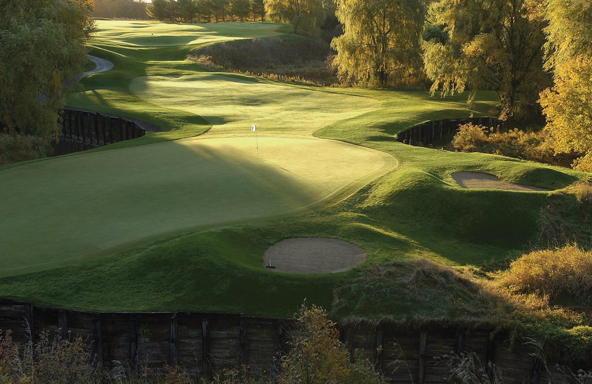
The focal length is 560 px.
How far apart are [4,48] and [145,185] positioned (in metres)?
12.8

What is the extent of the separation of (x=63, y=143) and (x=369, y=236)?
86.1ft

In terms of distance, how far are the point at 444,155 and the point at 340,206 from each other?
892cm

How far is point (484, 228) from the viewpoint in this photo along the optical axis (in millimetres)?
18691

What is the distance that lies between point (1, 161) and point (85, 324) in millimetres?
21951

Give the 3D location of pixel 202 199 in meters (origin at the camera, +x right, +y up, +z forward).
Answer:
(-3.08, -0.26, 18.63)

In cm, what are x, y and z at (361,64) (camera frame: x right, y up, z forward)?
(604, 1173, 5164)

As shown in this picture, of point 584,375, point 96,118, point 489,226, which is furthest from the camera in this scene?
point 96,118

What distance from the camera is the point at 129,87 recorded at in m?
46.4

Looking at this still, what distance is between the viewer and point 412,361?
12.5 m

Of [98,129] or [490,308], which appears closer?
[490,308]

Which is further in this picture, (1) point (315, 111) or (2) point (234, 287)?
(1) point (315, 111)

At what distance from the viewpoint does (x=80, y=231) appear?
15884 mm

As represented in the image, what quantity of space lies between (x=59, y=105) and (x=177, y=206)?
1815 cm

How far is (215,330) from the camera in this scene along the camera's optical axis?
12.6 m

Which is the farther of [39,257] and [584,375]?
[39,257]

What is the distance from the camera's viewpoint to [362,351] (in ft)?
36.6

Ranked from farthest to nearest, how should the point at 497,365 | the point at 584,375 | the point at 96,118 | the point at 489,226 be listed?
1. the point at 96,118
2. the point at 489,226
3. the point at 497,365
4. the point at 584,375

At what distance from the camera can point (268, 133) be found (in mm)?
30211

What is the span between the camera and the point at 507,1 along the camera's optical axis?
38.6 m

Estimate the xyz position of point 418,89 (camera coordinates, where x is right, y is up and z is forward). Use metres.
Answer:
(11.54, 9.67, 53.04)

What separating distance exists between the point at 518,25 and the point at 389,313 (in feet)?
107

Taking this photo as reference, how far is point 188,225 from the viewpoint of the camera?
16.4 m
